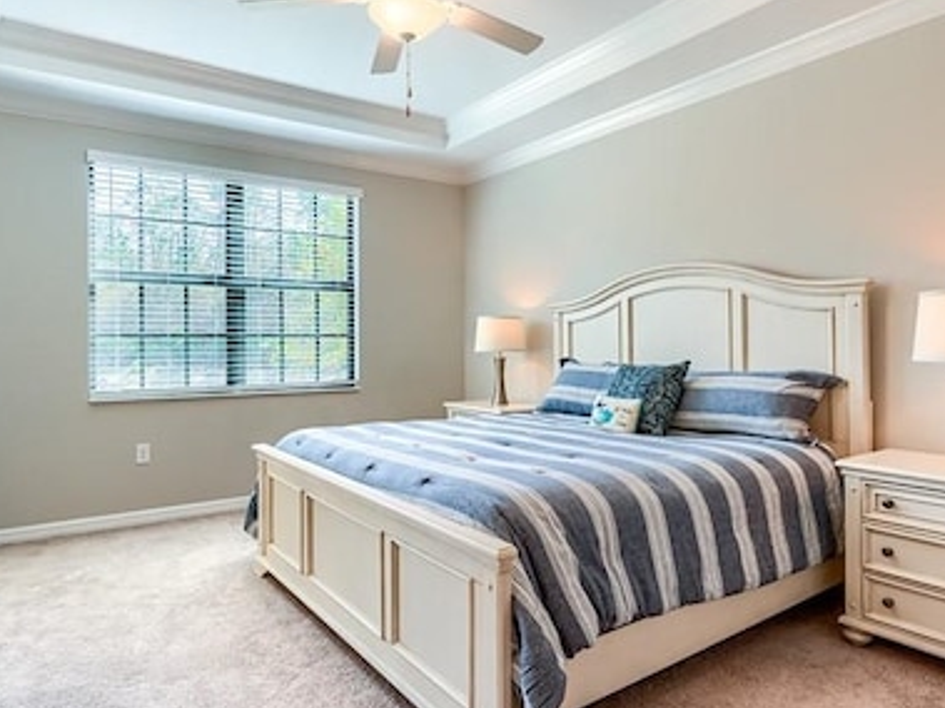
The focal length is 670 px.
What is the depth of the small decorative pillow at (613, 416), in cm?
331.2
